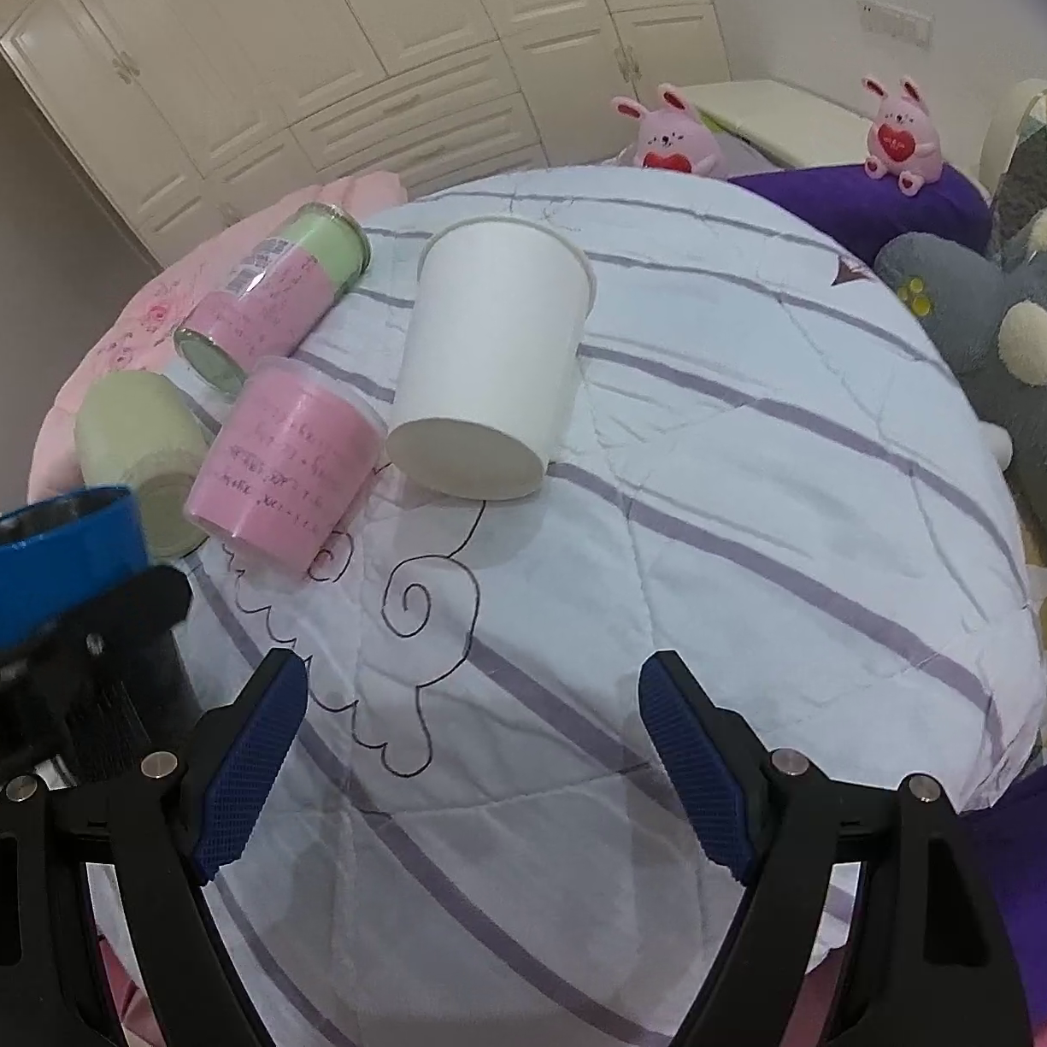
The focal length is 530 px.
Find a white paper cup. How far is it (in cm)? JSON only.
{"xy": [506, 292], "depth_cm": 16.0}
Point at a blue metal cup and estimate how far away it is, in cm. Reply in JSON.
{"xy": [41, 558], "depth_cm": 9.9}
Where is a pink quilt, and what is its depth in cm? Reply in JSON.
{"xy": [140, 335], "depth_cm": 98.7}
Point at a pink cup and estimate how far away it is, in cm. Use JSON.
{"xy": [297, 447], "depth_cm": 17.5}
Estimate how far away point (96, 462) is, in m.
0.218
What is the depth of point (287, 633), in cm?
19.0
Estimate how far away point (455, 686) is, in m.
0.153
